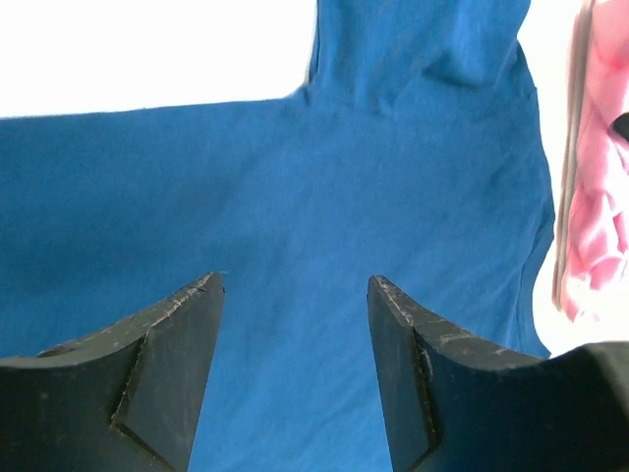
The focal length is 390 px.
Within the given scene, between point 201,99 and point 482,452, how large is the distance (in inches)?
7.00

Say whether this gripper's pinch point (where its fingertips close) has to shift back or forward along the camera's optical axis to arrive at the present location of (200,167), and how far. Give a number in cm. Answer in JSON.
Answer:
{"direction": "forward", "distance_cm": 4.1}

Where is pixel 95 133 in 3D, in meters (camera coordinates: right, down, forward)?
(-0.091, -0.046, 0.165)

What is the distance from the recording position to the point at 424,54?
23.7cm

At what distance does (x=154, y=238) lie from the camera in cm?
18.6

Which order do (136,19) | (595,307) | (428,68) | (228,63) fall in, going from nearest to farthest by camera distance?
(136,19) → (228,63) → (428,68) → (595,307)

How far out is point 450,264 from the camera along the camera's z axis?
30.3 centimetres

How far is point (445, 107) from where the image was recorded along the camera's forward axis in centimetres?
26.3

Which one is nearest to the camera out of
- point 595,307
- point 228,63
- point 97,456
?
point 97,456

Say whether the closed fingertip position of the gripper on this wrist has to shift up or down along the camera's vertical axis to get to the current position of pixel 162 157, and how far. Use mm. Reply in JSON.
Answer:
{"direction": "up", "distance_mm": 55}

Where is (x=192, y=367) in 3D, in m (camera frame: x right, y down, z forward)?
(-0.034, 0.038, 0.113)

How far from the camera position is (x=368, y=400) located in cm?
28.8

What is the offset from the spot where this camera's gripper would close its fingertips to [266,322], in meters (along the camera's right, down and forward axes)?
(-0.018, 0.032, 0.079)

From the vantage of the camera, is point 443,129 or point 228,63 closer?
point 228,63

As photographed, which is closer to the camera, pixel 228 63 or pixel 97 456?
pixel 97 456

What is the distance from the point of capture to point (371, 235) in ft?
0.837

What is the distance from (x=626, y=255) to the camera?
1.119ft

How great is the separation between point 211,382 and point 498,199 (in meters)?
0.260

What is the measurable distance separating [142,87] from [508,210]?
0.962 ft

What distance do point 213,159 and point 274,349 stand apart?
11.8cm

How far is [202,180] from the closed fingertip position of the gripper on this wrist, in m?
0.078

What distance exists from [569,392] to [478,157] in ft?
0.933

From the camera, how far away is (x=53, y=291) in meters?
0.169

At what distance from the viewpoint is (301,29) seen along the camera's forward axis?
0.658ft

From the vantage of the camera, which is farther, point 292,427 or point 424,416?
point 292,427

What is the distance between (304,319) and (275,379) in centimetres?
4.1

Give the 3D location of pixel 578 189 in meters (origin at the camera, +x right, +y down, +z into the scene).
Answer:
(0.252, -0.047, 0.355)
